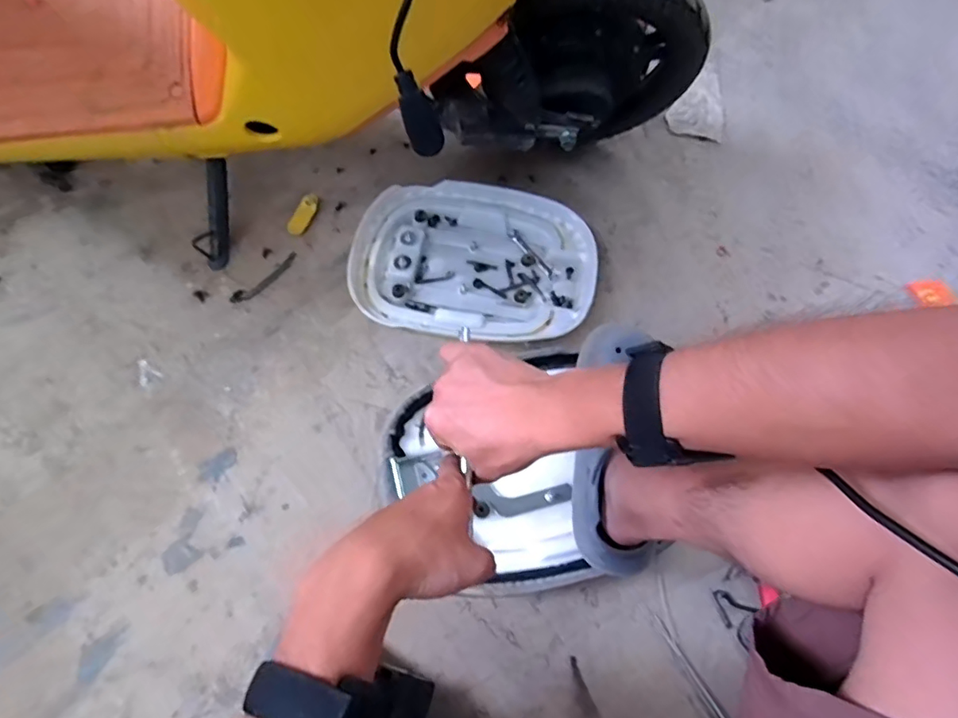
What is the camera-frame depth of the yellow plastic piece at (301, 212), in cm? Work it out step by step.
Opposite edges: (316, 194), (292, 235)
Actual size parallel to the image plane ≈ 7.5 cm
Size in the image = √((316 − 292)² + (235 − 194)²) = 48 px
Focal length ≈ 560 px
Distance from the camera = focal length × actual size / size in the image = 560 × 7.5 / 48 = 87.5 cm
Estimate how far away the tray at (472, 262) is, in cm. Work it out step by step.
Opposite edges: (351, 241), (598, 276)
Actual size parallel to the image plane ≈ 38.0 cm
Size in the image = √((598 − 351)² + (276 − 241)²) = 249 px
Distance from the camera = focal length × actual size / size in the image = 560 × 38.0 / 249 = 85.5 cm
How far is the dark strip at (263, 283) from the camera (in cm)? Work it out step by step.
Opposite edges: (230, 301), (296, 255)
Actual size parallel to the image plane ≈ 12.2 cm
Size in the image = √((296 − 230)² + (301 − 255)²) = 80 px
Distance from the camera = focal length × actual size / size in the image = 560 × 12.2 / 80 = 85.4 cm
